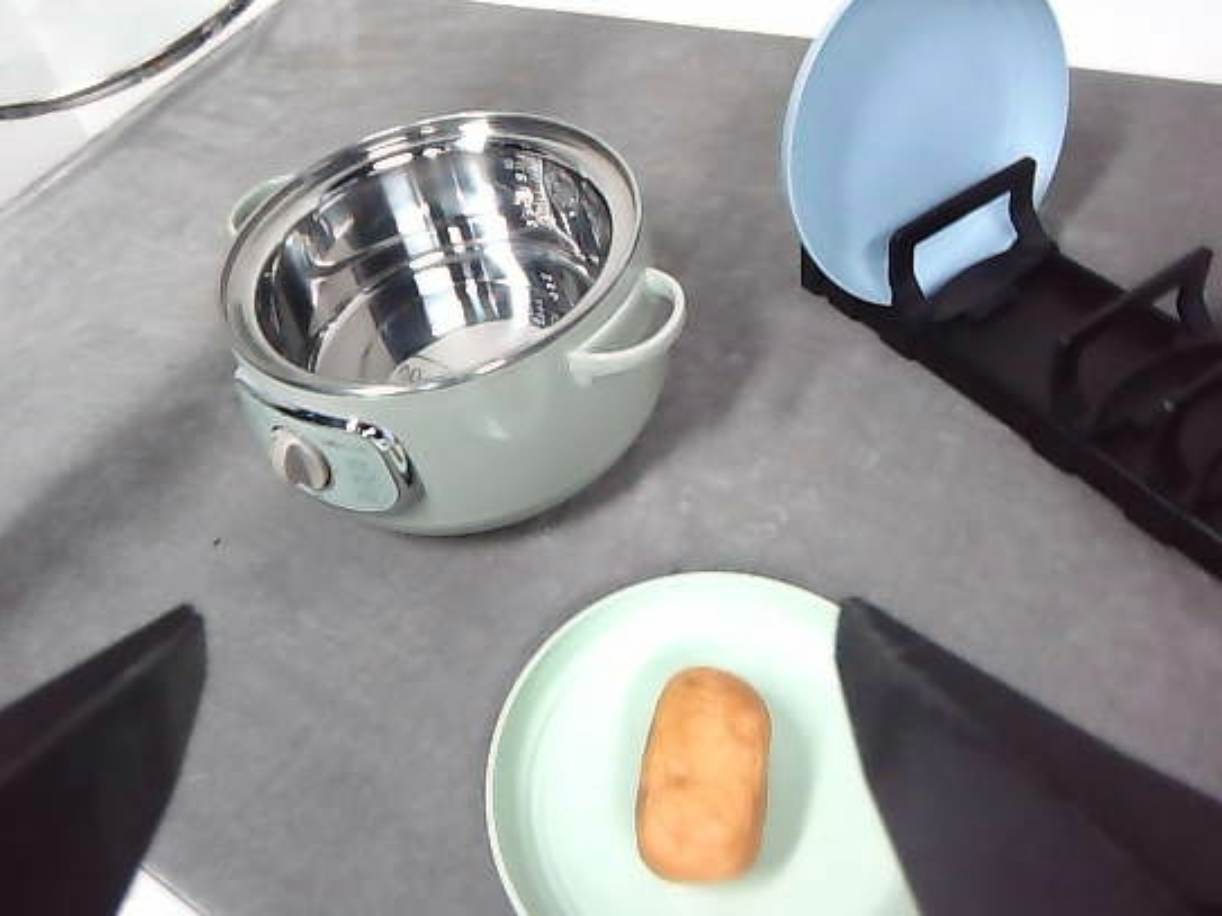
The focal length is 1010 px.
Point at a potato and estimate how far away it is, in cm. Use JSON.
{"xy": [705, 759], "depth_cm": 41.3}
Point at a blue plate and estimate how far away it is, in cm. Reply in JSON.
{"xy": [935, 84], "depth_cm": 60.0}
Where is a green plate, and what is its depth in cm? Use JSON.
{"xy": [574, 721], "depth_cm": 48.3}
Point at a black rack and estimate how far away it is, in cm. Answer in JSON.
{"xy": [1103, 376], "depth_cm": 55.3}
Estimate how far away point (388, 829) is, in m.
0.476
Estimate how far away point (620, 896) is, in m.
0.429
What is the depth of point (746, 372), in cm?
62.9
